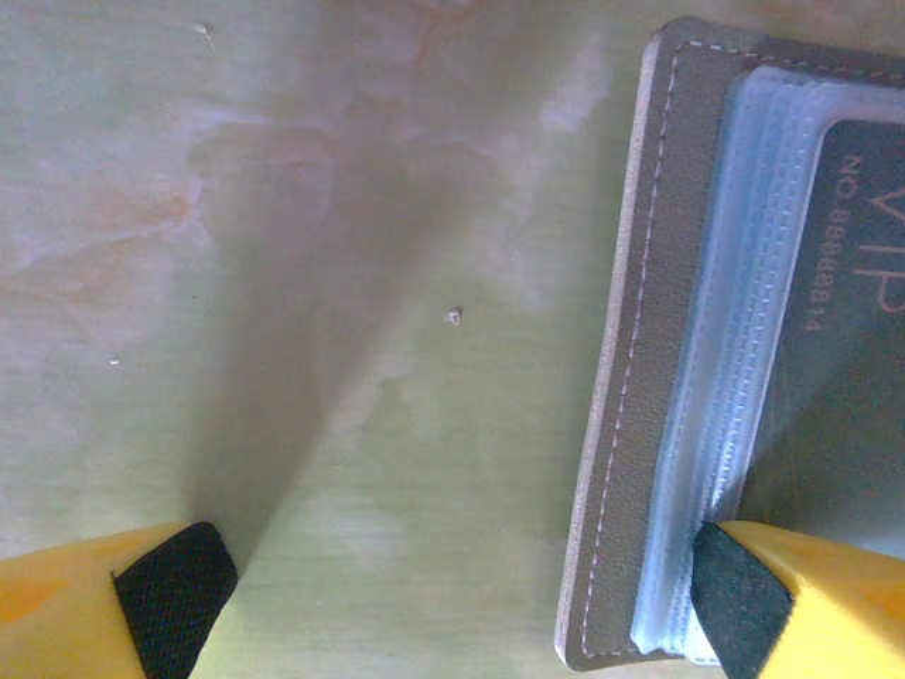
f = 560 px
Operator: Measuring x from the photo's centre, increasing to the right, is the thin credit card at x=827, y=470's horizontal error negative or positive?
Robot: Positive
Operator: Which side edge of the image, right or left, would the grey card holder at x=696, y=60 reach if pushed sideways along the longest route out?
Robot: Left
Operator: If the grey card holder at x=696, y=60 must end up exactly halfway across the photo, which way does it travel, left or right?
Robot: Left
